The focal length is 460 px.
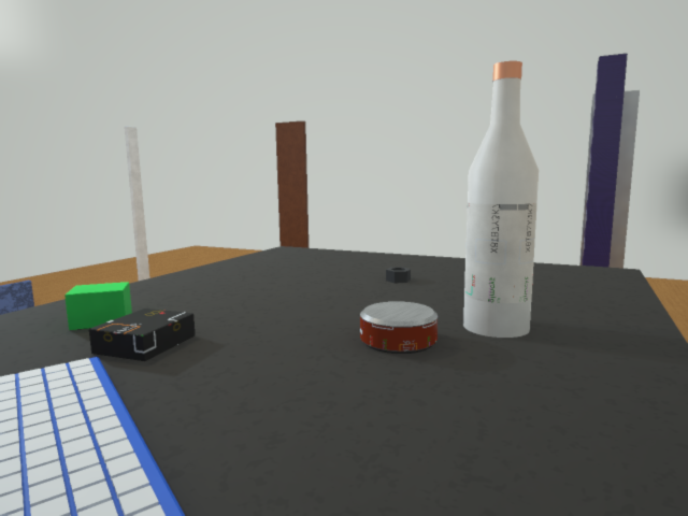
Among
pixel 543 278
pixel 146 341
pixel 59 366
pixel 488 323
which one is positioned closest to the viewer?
pixel 59 366

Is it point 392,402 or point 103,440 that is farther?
point 392,402

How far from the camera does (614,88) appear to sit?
6.321 ft

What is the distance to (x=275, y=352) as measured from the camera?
0.49 metres

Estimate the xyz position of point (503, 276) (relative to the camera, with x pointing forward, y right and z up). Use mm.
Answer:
(512, 176, -21)

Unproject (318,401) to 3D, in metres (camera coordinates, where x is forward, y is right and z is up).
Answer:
(0.381, -0.021, -0.118)

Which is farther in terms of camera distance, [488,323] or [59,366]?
[488,323]

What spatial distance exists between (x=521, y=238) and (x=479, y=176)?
0.08 meters

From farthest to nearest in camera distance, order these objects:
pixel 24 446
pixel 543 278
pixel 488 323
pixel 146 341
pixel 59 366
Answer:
pixel 543 278
pixel 488 323
pixel 146 341
pixel 59 366
pixel 24 446

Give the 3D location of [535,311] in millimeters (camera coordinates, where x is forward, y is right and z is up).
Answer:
(624, 258, -72)

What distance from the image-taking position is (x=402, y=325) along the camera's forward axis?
0.47m

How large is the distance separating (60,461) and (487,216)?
1.427 feet

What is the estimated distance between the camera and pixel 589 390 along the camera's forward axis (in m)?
0.39

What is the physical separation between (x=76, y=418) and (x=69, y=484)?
7.5 centimetres

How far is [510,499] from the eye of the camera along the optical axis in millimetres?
263

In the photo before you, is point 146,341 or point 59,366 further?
point 146,341

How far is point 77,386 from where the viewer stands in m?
0.38

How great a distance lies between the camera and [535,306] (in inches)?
25.35

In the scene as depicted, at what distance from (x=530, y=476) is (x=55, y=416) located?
32.5 cm

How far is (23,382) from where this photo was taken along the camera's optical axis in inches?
15.18

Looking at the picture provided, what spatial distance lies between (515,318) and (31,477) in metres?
0.46

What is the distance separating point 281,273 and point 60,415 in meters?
0.57

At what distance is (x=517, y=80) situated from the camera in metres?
0.50
